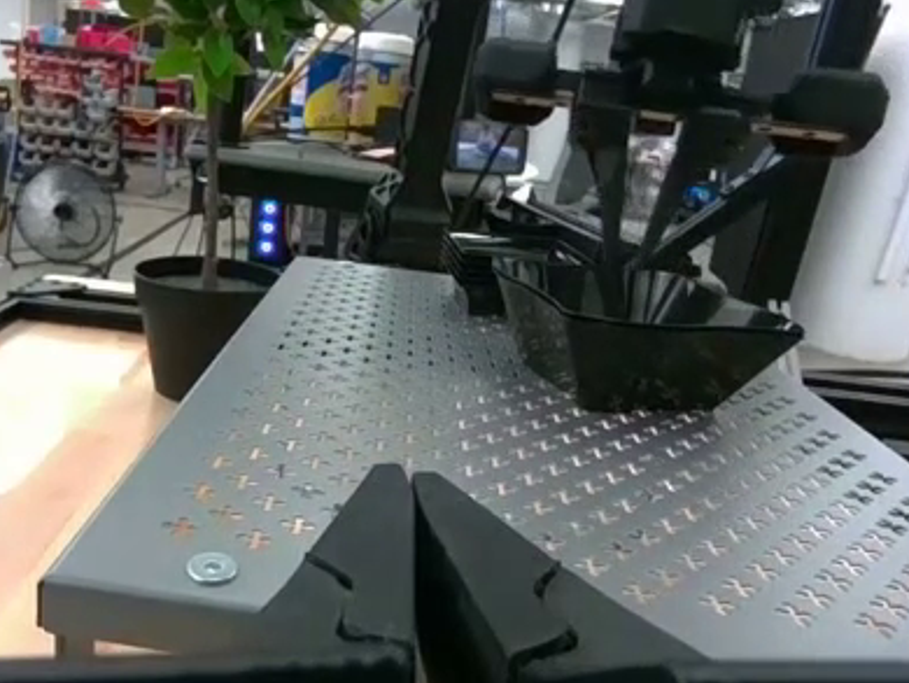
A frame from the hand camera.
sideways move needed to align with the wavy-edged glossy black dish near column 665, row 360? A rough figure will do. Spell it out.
Right ten centimetres

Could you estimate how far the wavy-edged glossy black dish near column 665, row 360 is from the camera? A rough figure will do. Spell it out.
Twenty-six centimetres

